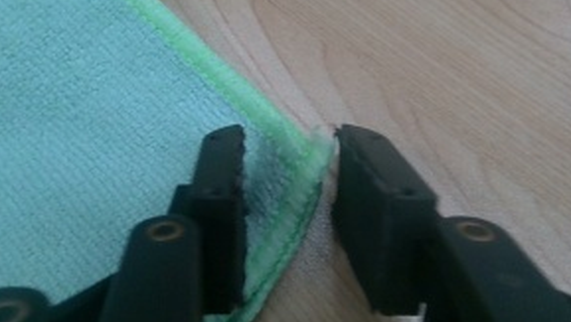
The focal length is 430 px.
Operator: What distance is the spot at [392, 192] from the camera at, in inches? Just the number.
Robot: 3
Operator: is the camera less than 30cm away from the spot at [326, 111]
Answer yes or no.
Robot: Yes
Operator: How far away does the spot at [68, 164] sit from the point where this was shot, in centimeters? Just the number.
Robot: 9
